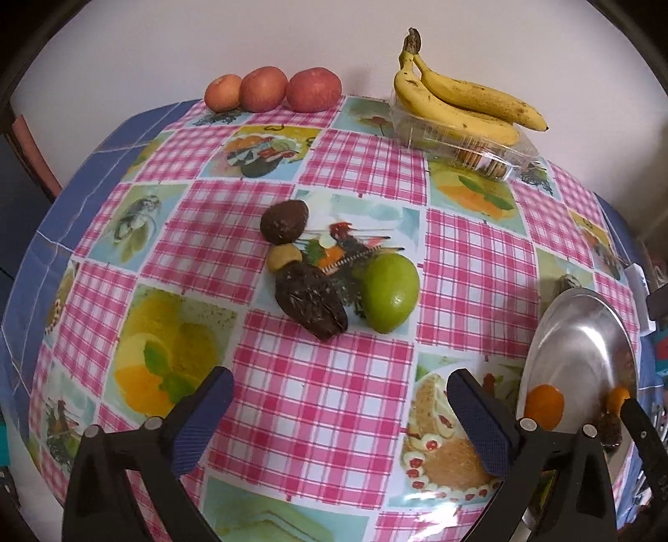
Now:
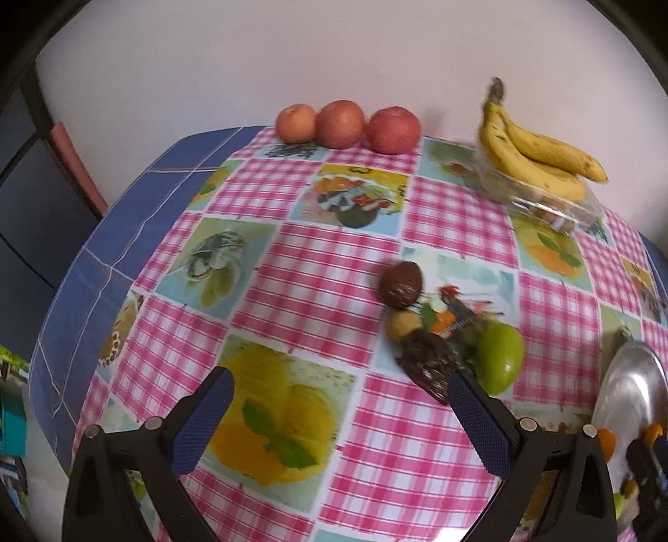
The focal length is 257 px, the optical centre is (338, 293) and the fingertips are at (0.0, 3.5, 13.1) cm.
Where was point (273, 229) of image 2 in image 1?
[185, 188]
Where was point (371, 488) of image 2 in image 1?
[253, 431]
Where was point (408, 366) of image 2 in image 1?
[278, 297]
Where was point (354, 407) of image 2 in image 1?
[234, 344]
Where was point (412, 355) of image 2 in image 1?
[280, 284]
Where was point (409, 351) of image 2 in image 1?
[279, 281]
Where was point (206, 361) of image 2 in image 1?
[120, 310]
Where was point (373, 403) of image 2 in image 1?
[252, 340]
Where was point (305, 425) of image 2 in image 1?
[191, 363]
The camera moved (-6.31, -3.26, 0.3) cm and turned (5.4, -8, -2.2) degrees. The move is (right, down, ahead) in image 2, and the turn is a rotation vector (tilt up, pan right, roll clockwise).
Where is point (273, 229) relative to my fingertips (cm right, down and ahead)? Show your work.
In image 1: (185, 188)
Lens distortion: too large to triangulate
Estimated depth ≈ 26.2 cm
Right of the camera ≈ -6.9 cm
Down from the camera ≈ -6.8 cm
From the fingertips = (right, down, depth) - fingertips = (-6.9, -6.8, 26.2) - (0.0, 3.5, 13.1) = (-6.9, -10.3, 13.1) cm
Between the fingers? no
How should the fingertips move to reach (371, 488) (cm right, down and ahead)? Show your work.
In image 1: (253, 431)
Lens distortion: too large to triangulate
Estimated depth ≈ 14.1 cm
Right of the camera ≈ 2.4 cm
Down from the camera ≈ 13.7 cm
From the fingertips = (right, down, depth) - fingertips = (2.4, 13.7, 14.1) - (0.0, 3.5, 13.1) = (2.4, 10.2, 1.0) cm
Between the fingers? no
